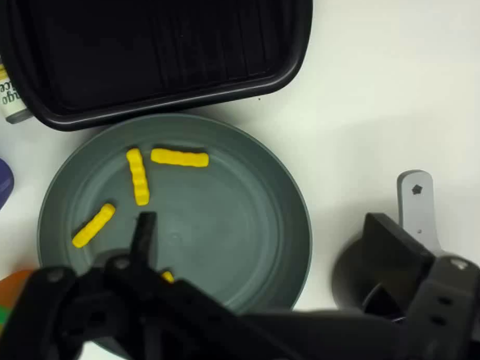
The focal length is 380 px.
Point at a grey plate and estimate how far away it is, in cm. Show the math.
Position in the image: (232, 238)
Endpoints: (56, 175), (309, 236)
Apparent size = √((309 − 56)² + (236 − 175)²) = 260 px
Physical size ≈ 23.3 cm
Distance = focal length × physical size / apparent size = 380 × 23.3 / 260 = 34.1 cm
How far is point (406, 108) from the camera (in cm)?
34.9
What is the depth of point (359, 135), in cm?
35.6
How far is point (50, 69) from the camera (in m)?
0.34
